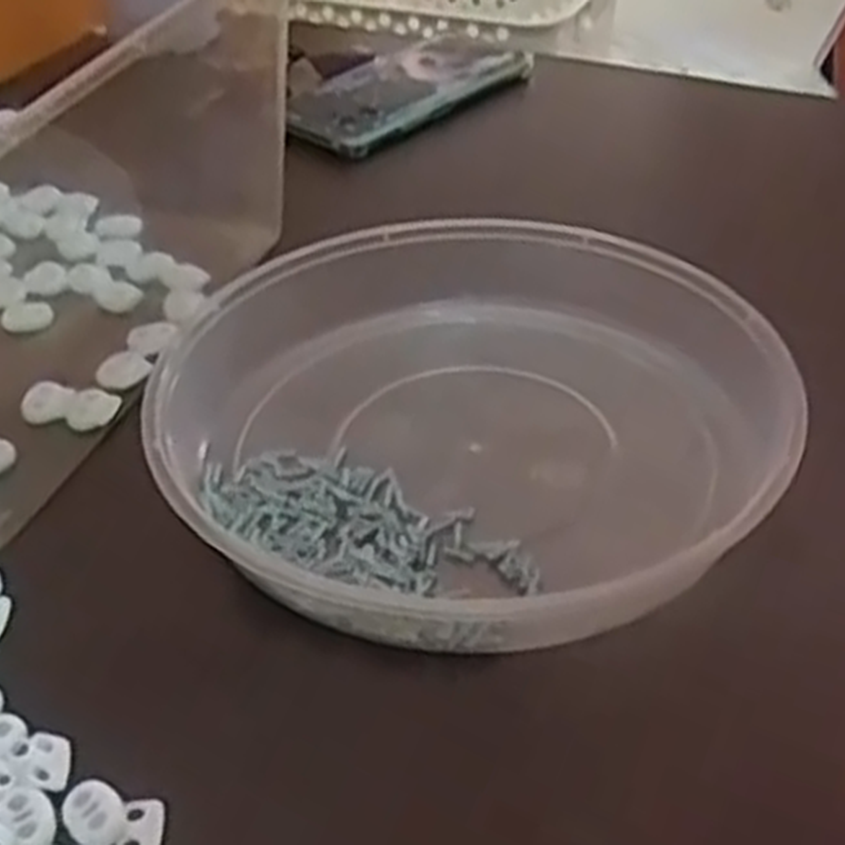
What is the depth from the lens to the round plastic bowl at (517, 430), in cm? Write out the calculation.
Edges: (141, 434), (805, 434)
Actual span parallel to the image plane ≈ 25.4 cm
Span in pixels = 805 − 141 = 664 px
Focal length ≈ 1210 px
Distance from the camera = focal length × actual span / span in pixels = 1210 × 25.4 / 664 = 46.3 cm
